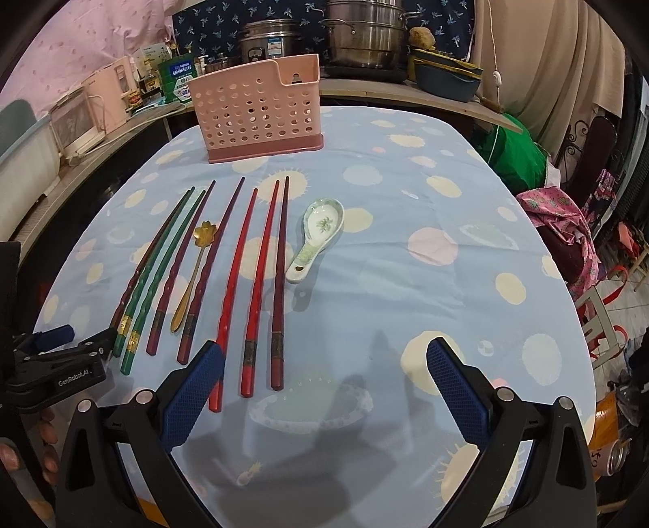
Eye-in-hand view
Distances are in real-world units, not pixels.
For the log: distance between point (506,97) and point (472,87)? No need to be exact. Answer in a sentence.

The distance from point (506,97) to point (472,87) is 403 millimetres.

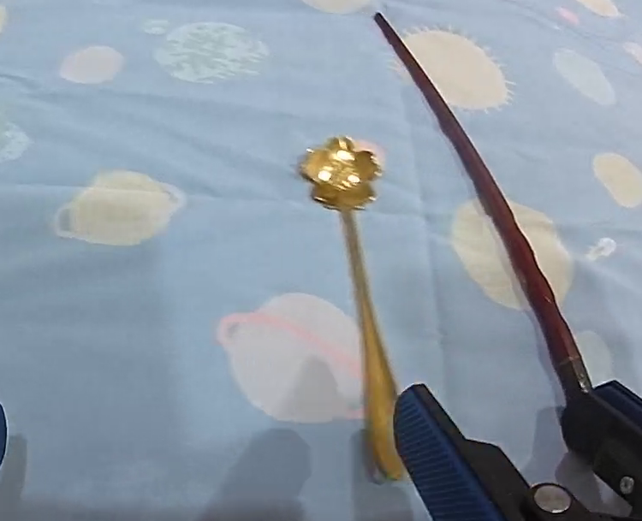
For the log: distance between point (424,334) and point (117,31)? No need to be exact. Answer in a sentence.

The distance from point (424,334) to point (117,31) is 198 millimetres.

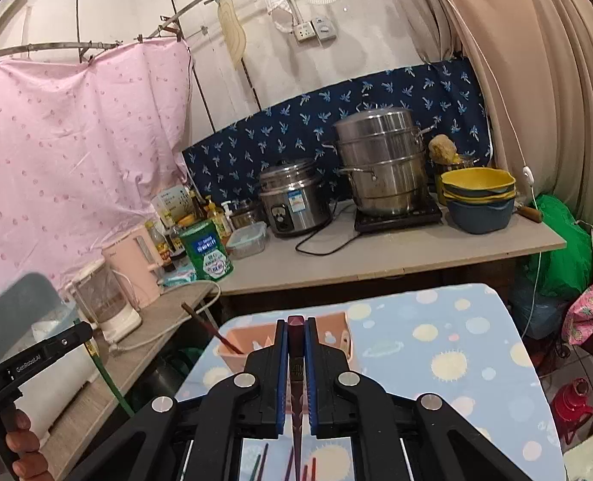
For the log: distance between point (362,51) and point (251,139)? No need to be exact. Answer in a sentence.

The distance from point (362,51) to point (251,139) is 677 millimetres.

